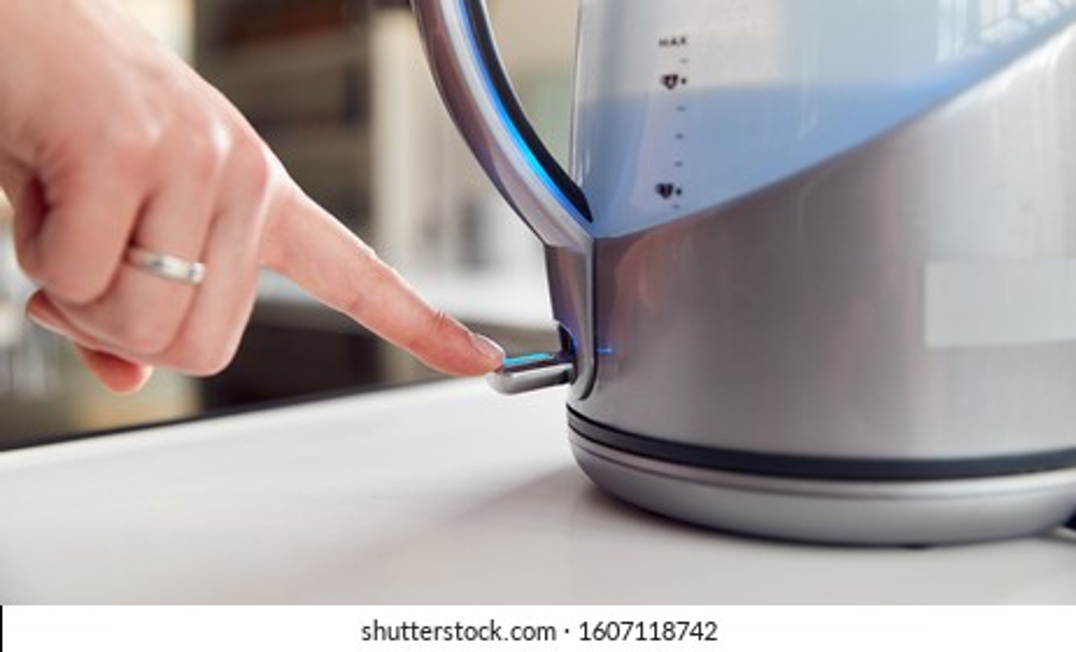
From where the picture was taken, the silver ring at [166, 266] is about 38 cm away.
